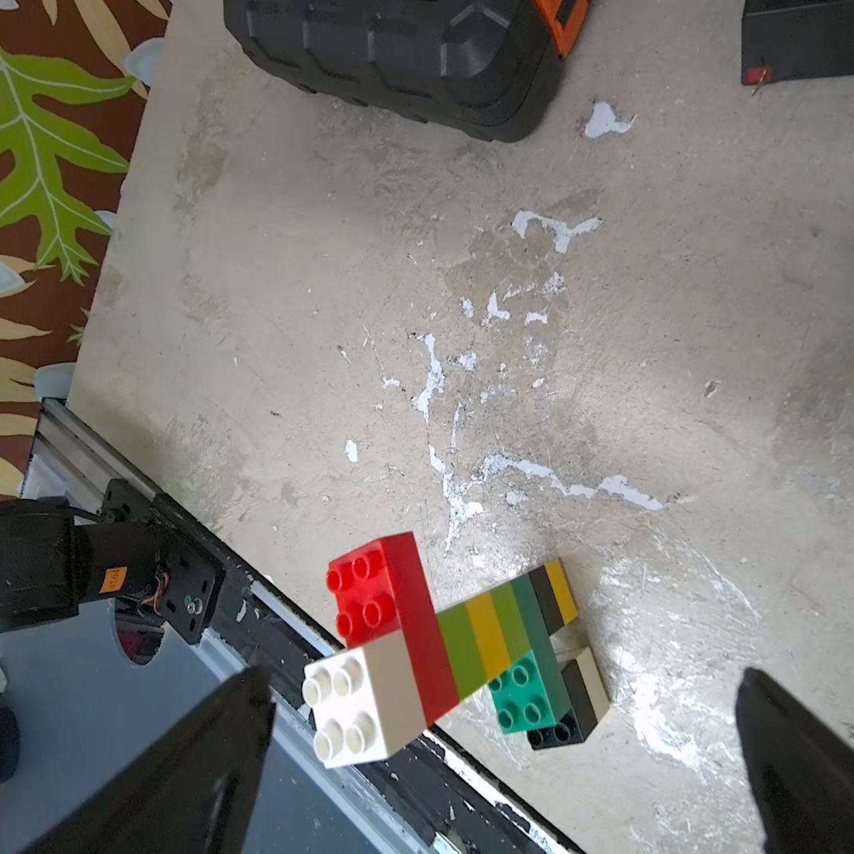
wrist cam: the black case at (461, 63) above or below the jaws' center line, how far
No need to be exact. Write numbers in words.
Up by five inches
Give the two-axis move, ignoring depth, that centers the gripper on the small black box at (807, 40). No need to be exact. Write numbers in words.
Right by six inches and up by five inches
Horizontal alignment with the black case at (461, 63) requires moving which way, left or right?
Left
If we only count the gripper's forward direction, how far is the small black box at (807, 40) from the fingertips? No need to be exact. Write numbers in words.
Eight inches
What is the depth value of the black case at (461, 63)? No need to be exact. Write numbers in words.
Ten inches
